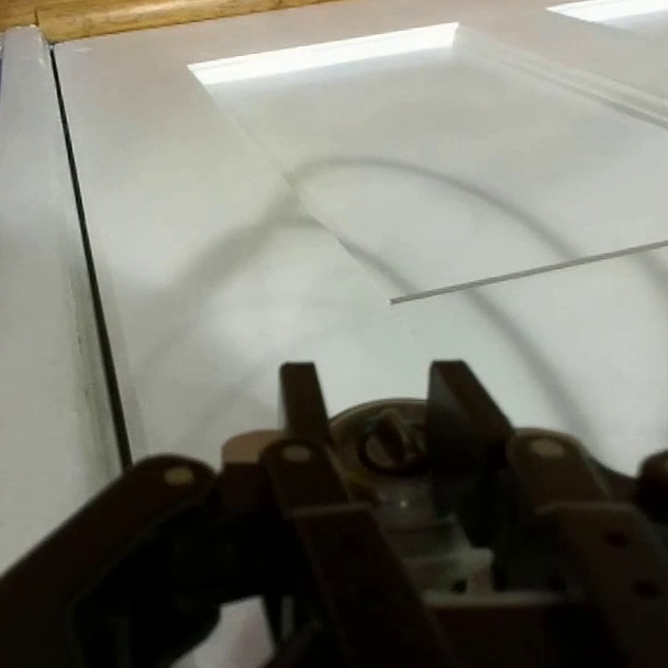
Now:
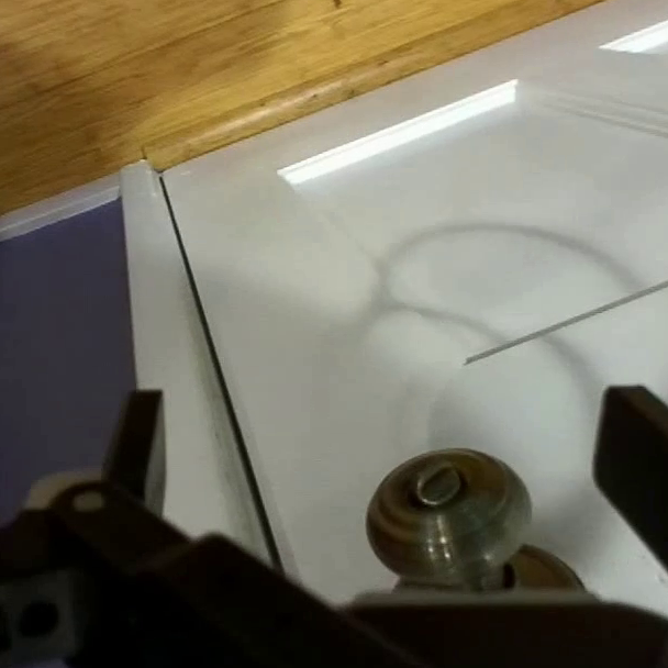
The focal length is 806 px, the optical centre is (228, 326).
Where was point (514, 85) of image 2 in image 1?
[454, 28]
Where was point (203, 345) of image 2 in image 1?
[74, 234]
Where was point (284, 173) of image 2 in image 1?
[194, 69]
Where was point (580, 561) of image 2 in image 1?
hidden
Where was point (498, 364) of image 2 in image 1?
[423, 310]
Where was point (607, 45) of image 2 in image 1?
[553, 8]
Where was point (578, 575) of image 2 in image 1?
hidden
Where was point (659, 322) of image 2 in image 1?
[609, 293]
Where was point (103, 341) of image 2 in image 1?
out of view
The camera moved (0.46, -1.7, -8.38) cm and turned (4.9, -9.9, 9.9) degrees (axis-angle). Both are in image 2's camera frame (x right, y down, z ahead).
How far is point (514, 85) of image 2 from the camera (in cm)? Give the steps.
In image 1: (454, 28)
Lens distortion: small
Corrected for the turn = (454, 28) rotated by (-4.9, 9.9, -9.9) degrees = (551, 42)
Parallax in y = 42 - 85 = -43 px
Pixels from centre = 42 - 326 = -284 px
Depth = (focal length · move down - pixels from centre · move ahead) / parallax = (806 · (-1.7) - (-284) · (-8.38)) / (-43) = (-1370.2 - 2379.92) / (-43) = -3750.12 / (-43) = 87.2 cm
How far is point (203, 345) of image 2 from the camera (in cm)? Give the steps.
In image 1: (74, 234)
Lens distortion: small
Corrected for the turn = (74, 234) rotated by (-4.9, 9.9, -9.9) degrees = (208, 319)
Parallax in y = 319 - 345 = -26 px
Pixels from centre = 319 - 326 = -7 px
Depth = (focal length · move down - pixels from centre · move ahead) / parallax = (806 · (-1.7) - (-7) · (-8.38)) / (-26) = (-1370.2 - 58.66) / (-26) = -1428.86 / (-26) = 55.0 cm
